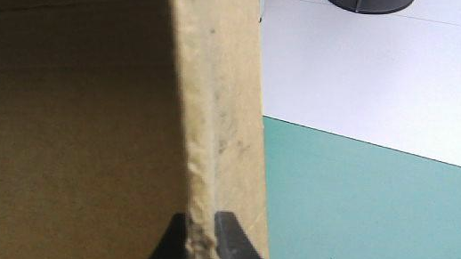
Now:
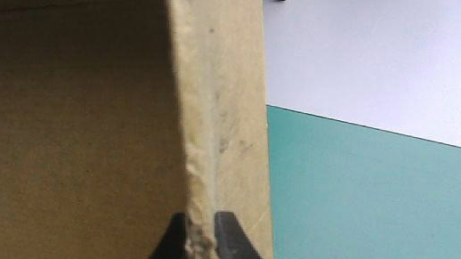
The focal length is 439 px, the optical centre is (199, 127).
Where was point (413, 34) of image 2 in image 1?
[374, 60]
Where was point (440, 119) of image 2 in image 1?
[396, 139]
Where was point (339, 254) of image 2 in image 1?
[300, 234]
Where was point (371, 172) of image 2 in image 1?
[330, 168]
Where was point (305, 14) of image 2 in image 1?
[277, 37]
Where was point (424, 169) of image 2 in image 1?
[373, 167]
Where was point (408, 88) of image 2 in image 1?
[369, 109]
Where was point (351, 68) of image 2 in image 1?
[318, 89]
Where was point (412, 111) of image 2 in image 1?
[371, 131]
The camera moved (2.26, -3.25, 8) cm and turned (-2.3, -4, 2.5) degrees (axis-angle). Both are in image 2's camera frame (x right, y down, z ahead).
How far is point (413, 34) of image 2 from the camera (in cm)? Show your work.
In image 1: (374, 60)
Lens distortion: small
Corrected for the turn = (374, 60) rotated by (2.3, 4, -2.5) degrees = (408, 31)
Shift in x = 408 − 413 = -5 px, too small to triangulate
Depth by eye ≈ 204.8 cm
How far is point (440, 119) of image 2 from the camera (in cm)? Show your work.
In image 1: (396, 139)
Lens distortion: small
Corrected for the turn = (396, 139) rotated by (2.3, 4, -2.5) degrees = (434, 112)
Shift in y = 112 − 119 = -7 px, too small to triangulate
Depth by eye ≈ 171.3 cm
